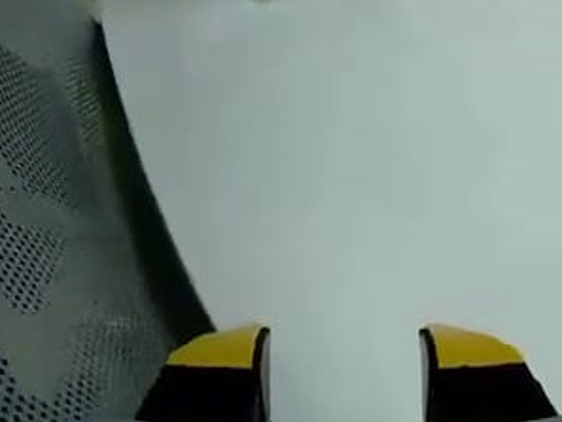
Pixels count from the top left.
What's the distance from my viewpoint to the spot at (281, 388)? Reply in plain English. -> Roughly 17.3 centimetres from the viewpoint.
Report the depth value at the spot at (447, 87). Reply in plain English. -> About 28.6 centimetres from the camera.
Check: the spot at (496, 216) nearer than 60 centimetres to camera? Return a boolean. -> true
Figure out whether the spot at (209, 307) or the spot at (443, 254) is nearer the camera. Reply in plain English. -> I'd say the spot at (209, 307).
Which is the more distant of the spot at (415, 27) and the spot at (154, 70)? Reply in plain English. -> The spot at (415, 27), I'd say.
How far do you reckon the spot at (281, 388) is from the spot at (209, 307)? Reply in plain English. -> Roughly 5.0 centimetres in a straight line.
